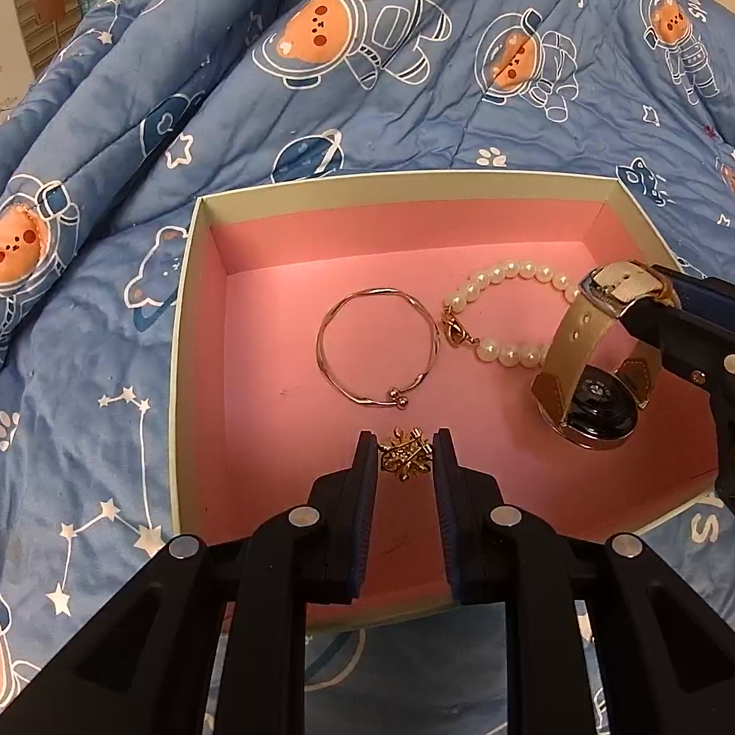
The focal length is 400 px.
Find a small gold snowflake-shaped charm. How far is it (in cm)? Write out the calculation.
Position in the image: (409, 453)
Edges: (405, 432), (405, 480)
Size in pixels = 480 - 432 = 48 px
True size: about 1.8 cm
Depth = focal length * true size / size in pixels = 400 * 1.8 / 48 = 15.0 cm
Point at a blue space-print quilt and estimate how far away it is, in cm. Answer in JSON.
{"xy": [272, 41], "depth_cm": 16.6}
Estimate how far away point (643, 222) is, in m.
0.161
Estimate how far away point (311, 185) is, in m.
0.144
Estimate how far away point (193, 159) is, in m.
0.182
